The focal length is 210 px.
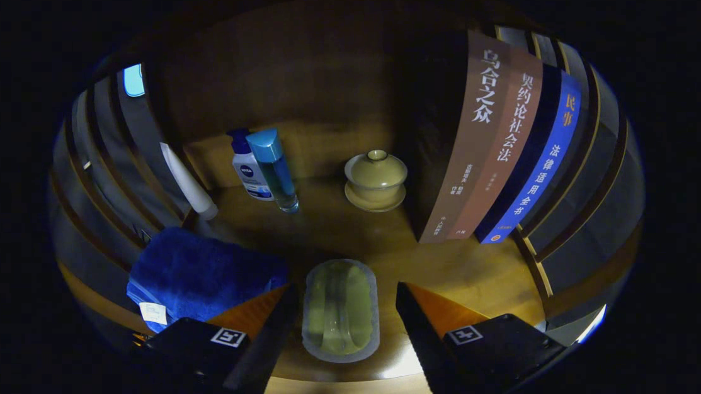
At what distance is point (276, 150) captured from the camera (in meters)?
0.215

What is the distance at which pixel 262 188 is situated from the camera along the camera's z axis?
292mm

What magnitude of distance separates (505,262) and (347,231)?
8.79 inches

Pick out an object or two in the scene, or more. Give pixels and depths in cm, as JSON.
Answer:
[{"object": "wooden countertop", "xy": [445, 267], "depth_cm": 21.4}, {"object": "blue cap", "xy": [266, 145], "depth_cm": 20.2}, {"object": "white tube", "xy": [188, 182], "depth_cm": 23.2}, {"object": "folded blue towel", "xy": [199, 276], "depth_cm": 14.8}, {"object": "white lotion bottle", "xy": [248, 168], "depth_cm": 26.0}, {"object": "lidded tea bowl", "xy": [376, 180], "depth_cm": 24.4}]

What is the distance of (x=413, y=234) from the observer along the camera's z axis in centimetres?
25.5

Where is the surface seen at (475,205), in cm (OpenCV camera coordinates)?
(13.2, 0.9, 18.8)

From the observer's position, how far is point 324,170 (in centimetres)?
34.5

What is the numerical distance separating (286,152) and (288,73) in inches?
5.65

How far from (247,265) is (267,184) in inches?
5.22

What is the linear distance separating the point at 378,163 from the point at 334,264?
0.147 metres

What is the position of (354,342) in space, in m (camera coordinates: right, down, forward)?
(0.004, 0.136, 0.129)

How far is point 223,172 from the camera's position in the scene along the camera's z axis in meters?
0.325

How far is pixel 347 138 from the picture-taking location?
299 mm

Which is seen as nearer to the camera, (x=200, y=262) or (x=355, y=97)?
(x=200, y=262)

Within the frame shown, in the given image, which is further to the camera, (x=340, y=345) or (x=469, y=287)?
(x=469, y=287)

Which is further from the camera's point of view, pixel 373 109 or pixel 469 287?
pixel 373 109

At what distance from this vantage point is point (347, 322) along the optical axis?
0.142 metres

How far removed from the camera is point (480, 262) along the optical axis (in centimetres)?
21.0
